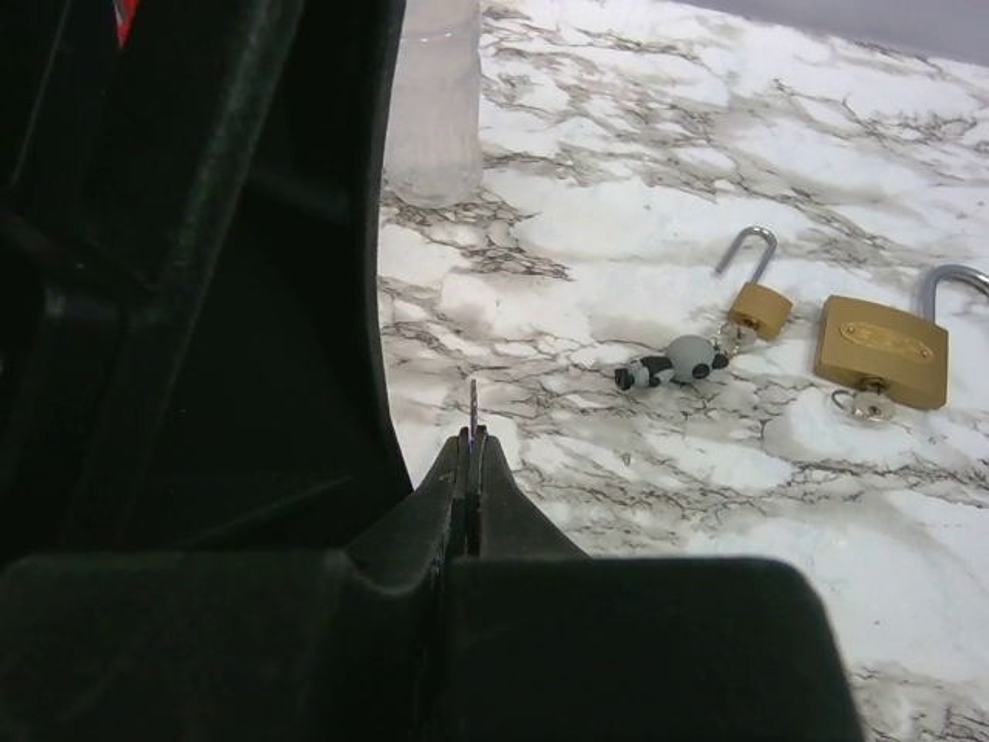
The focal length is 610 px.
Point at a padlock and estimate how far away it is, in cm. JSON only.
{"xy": [873, 347], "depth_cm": 32.9}
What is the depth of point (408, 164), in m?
0.371
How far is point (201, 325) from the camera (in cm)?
6.5
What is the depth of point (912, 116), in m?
0.451
